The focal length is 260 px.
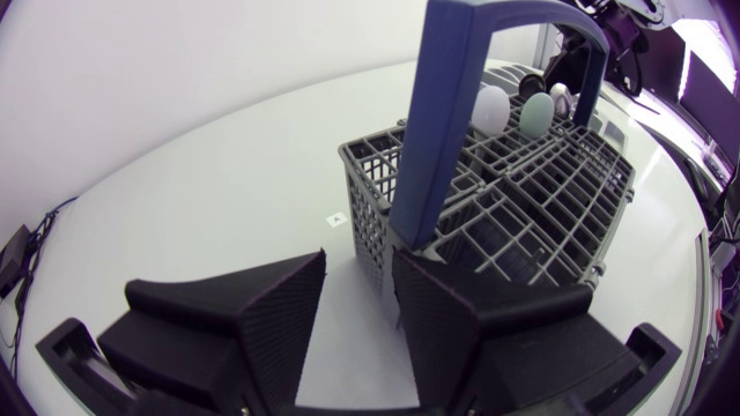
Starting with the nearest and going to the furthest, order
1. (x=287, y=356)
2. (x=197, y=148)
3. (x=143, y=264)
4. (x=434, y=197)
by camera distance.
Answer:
(x=287, y=356) → (x=434, y=197) → (x=143, y=264) → (x=197, y=148)

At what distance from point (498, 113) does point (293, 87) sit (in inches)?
19.29

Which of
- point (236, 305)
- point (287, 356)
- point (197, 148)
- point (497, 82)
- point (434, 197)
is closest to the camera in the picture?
point (236, 305)

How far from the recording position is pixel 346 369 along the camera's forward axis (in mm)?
161

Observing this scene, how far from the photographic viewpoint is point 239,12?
380mm

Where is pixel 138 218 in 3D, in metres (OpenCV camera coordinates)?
(-0.317, 0.044, 0.276)

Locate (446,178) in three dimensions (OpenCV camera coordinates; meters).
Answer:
(0.030, -0.003, 0.087)

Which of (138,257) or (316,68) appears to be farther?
(316,68)

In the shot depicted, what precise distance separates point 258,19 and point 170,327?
1.788ft

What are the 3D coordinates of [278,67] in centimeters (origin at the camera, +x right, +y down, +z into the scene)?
(-17.4, -25.9, 50.2)

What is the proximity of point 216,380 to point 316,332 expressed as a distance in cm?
17.7

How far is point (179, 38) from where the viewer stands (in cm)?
33.9

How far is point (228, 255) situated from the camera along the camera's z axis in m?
0.238

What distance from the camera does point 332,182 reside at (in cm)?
31.3

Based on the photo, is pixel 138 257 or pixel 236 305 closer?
pixel 236 305

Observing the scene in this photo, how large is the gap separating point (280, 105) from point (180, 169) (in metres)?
0.228

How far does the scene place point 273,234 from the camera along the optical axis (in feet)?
0.849

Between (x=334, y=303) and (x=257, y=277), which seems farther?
(x=334, y=303)

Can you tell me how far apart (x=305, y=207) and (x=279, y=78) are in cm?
36.9

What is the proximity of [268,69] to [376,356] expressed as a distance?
0.539 metres

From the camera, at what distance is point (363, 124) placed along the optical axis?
411mm

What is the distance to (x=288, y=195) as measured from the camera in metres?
0.300

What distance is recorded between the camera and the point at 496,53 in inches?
35.93
